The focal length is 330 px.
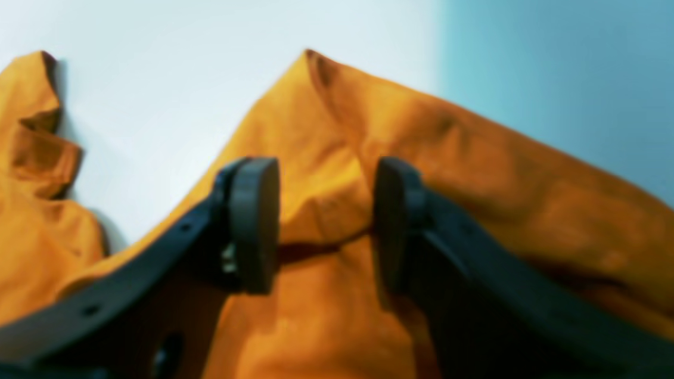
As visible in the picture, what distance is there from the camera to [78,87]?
0.224m

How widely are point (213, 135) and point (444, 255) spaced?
14.3 centimetres

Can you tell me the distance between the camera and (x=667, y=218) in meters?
0.105

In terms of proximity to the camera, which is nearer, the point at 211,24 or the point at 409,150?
the point at 409,150

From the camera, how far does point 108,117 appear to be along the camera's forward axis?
0.205m

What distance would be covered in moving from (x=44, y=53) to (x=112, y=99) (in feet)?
0.340

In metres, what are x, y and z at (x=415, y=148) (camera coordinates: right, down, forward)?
(0.030, -0.016, 0.128)

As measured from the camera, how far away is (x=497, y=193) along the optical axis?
0.394 feet

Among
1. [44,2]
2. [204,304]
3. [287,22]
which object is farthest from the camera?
[44,2]

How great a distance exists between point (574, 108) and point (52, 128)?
308 mm

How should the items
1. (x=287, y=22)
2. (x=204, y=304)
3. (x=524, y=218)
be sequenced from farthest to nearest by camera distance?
1. (x=287, y=22)
2. (x=524, y=218)
3. (x=204, y=304)

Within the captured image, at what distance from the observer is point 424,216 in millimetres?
82

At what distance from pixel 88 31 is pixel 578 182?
0.314m

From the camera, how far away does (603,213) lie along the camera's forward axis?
0.111m

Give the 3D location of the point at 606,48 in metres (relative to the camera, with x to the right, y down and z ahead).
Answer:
(0.097, -0.051, 0.122)

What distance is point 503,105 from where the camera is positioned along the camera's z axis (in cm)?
12.9

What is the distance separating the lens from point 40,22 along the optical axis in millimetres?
264

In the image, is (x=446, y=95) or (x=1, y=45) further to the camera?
(x=1, y=45)

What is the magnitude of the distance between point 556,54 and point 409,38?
58 millimetres

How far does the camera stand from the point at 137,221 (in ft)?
0.584

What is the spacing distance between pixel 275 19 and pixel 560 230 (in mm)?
166

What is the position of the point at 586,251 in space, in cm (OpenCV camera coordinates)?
(8.1, 2.0, 10.8)

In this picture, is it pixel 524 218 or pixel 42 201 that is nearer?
pixel 524 218
